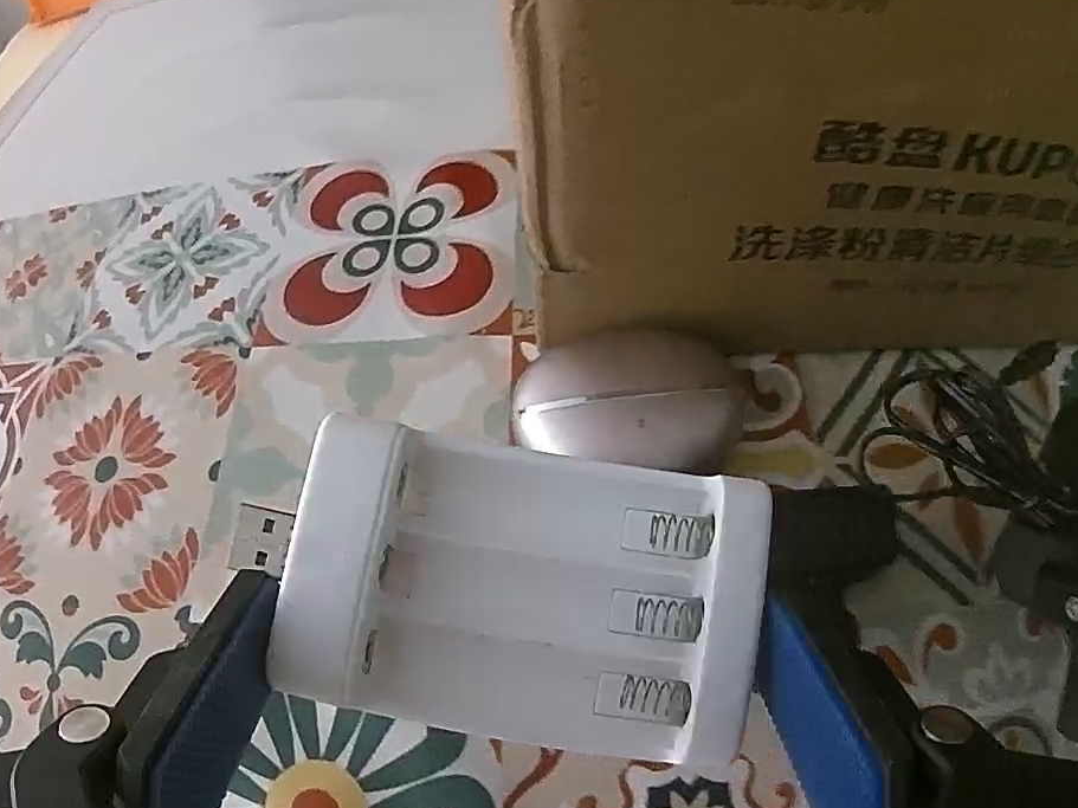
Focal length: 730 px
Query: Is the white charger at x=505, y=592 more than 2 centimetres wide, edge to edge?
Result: Yes.
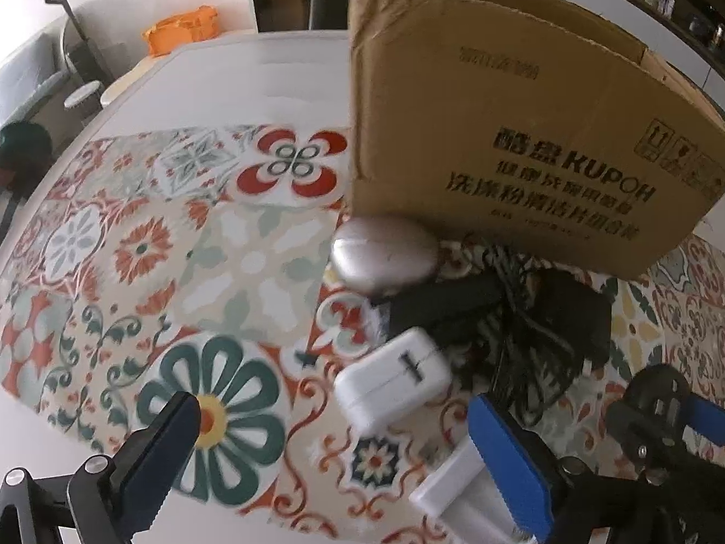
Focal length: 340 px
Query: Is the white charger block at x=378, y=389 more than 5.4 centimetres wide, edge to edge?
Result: No.
